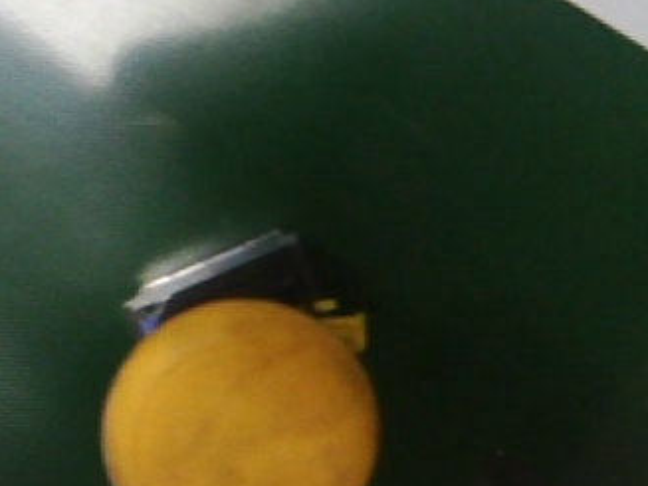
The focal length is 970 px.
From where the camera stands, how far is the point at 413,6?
19.9cm

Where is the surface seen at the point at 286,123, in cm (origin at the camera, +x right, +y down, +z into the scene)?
(-0.8, -2.4, 20.0)

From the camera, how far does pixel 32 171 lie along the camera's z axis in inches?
7.70

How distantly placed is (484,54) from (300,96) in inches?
1.47

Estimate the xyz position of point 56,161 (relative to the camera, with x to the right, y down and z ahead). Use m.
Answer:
(-0.055, -0.017, 0.196)

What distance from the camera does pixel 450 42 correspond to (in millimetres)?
201

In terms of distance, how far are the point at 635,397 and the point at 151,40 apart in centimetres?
12.6

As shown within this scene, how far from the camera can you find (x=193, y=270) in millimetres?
200

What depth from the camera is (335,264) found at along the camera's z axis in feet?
0.674

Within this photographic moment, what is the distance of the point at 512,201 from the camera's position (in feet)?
0.680

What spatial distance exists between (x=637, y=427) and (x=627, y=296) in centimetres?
2.9

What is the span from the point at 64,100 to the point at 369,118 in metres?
0.062

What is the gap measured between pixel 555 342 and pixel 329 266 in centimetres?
5.1

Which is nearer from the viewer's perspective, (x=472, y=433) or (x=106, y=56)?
(x=106, y=56)

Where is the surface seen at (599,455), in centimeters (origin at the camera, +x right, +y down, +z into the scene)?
(5.9, 4.6, 21.8)

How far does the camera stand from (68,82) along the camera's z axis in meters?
0.194

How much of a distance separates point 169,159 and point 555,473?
10.7 centimetres

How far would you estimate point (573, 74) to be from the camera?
0.204 metres

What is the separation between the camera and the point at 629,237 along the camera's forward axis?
0.692 ft
